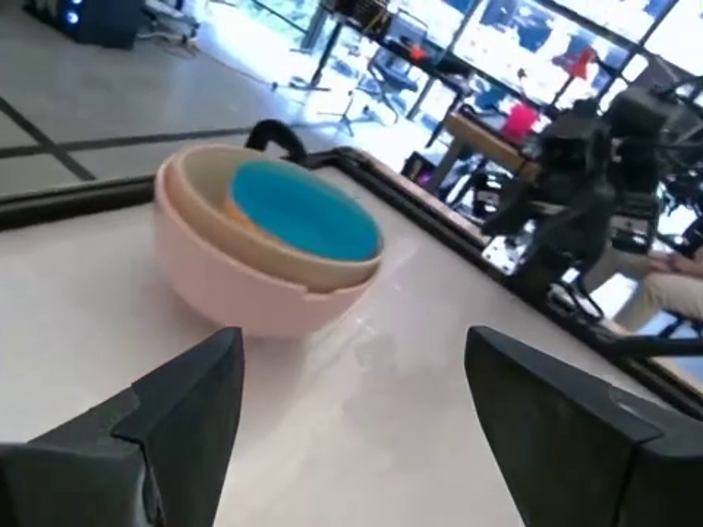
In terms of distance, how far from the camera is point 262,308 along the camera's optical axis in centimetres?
30.7

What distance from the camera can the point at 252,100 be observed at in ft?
10.450

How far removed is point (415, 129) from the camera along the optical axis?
3.767 metres

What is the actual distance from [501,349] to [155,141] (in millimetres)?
2253

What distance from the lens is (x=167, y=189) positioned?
1.010ft

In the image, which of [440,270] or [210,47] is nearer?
[440,270]

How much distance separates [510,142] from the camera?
1986mm

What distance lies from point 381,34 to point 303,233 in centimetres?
363.9

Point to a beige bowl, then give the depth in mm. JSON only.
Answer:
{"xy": [273, 246], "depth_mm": 286}

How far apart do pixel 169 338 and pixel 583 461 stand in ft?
0.984

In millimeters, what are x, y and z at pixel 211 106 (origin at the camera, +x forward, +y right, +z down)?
(2759, -834, -935)

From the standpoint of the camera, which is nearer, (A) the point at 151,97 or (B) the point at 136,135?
(B) the point at 136,135

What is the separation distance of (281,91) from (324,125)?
52.1 centimetres

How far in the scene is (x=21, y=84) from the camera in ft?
6.269

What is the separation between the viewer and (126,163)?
180.7cm

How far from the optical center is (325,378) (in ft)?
1.209

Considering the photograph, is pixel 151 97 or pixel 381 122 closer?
pixel 151 97

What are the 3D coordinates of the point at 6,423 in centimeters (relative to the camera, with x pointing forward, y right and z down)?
(22.4, -17.5, 8.2)
